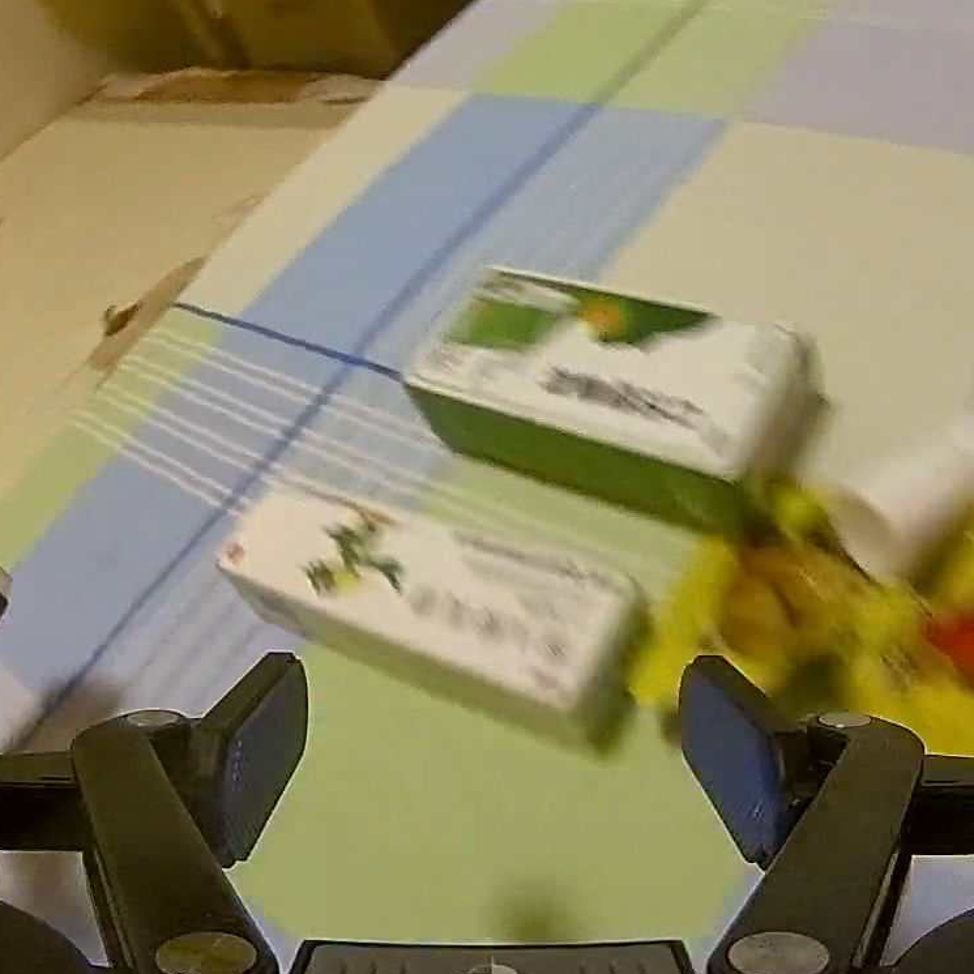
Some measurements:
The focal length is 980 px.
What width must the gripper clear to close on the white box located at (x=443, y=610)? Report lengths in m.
0.043 m.
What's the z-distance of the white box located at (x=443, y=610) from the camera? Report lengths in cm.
25.2 cm.
